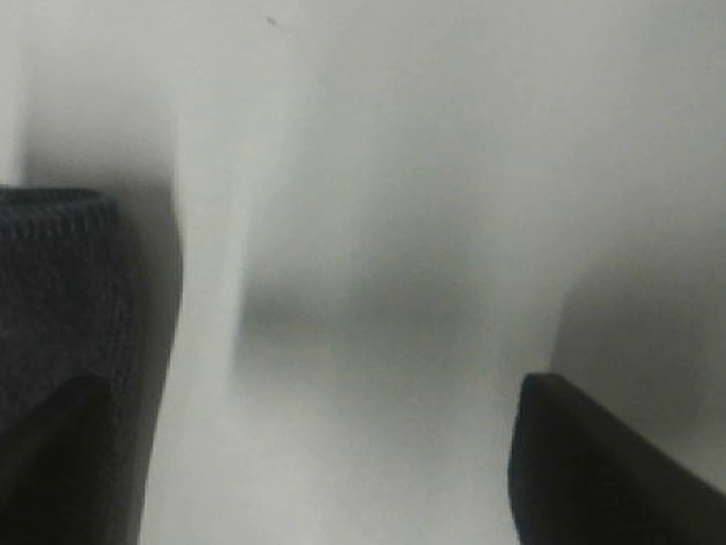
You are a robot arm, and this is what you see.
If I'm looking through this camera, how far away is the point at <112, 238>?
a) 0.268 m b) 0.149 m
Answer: b
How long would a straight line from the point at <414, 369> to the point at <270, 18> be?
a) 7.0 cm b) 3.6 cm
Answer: a
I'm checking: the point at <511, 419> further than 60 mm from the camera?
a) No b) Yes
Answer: b
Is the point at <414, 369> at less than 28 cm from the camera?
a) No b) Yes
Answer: b
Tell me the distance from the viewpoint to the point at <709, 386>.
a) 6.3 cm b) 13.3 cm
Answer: b
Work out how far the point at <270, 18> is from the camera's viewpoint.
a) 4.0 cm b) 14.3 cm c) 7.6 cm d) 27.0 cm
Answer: b
